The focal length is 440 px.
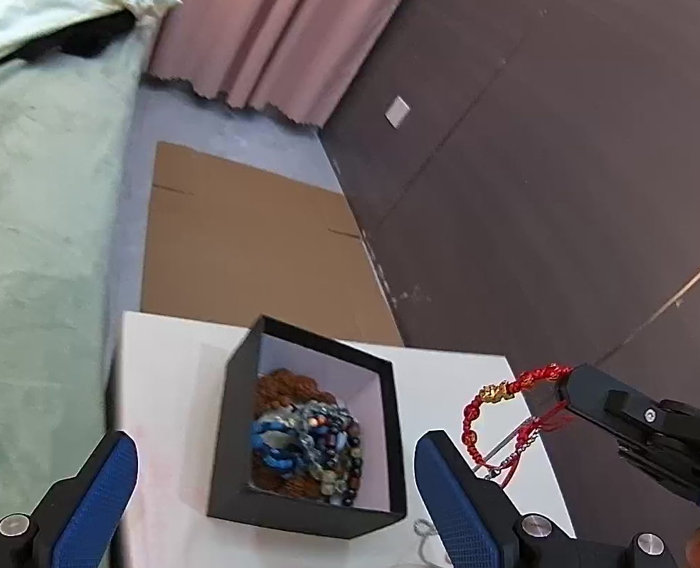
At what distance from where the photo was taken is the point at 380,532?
27.5cm

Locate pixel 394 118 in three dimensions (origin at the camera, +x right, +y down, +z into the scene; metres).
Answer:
(0.164, -0.555, 1.400)

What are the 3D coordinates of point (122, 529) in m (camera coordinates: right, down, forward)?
(-0.118, 0.132, 0.184)

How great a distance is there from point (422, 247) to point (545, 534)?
45.25 inches

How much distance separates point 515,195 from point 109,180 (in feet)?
2.865

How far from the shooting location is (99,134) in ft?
1.297

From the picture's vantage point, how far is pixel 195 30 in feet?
4.201

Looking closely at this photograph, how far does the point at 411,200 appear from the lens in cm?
126.8

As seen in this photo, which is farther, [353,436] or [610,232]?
[610,232]

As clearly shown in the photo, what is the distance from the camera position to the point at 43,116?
358 mm

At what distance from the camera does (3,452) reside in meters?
0.166

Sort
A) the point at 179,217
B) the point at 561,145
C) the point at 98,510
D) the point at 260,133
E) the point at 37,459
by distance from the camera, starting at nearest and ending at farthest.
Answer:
the point at 98,510
the point at 37,459
the point at 561,145
the point at 179,217
the point at 260,133

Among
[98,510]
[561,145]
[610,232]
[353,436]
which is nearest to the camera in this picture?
[98,510]

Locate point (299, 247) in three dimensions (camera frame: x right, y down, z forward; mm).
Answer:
(-140, -103, 1211)

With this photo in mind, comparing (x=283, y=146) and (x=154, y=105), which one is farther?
(x=283, y=146)

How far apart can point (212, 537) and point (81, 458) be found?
3.45 inches

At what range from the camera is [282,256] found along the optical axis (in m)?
1.145

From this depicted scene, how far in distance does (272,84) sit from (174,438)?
154.3 centimetres

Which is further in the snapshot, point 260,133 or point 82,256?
point 260,133

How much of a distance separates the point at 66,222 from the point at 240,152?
3.863 feet

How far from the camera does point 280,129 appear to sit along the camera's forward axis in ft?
5.536

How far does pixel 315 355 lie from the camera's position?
0.961 ft

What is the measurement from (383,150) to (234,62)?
0.625 meters
